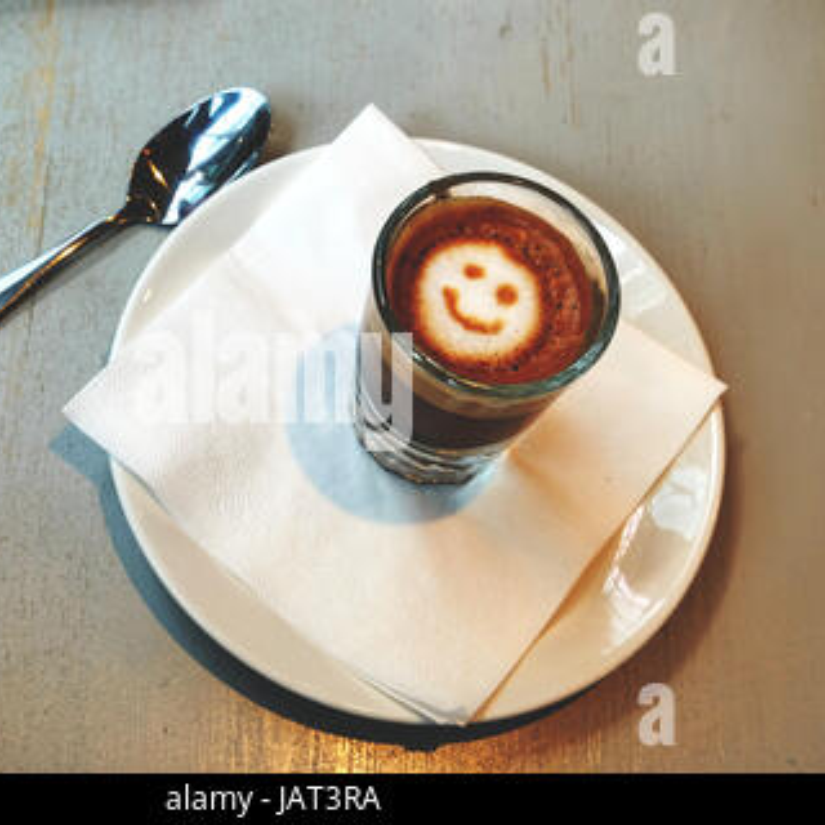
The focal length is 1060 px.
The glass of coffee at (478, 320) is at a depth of 250 millimeters.
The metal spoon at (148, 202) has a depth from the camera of 321 millimeters.
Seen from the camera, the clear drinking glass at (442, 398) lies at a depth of 243 millimeters.
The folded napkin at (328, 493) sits 272 millimeters from the camera.
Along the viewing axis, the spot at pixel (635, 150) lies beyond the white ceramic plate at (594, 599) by 73 millimeters.
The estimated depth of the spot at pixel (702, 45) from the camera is 351 millimeters.
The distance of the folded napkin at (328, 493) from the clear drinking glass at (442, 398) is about 45 millimeters.
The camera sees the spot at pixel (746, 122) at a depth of 343 millimeters.
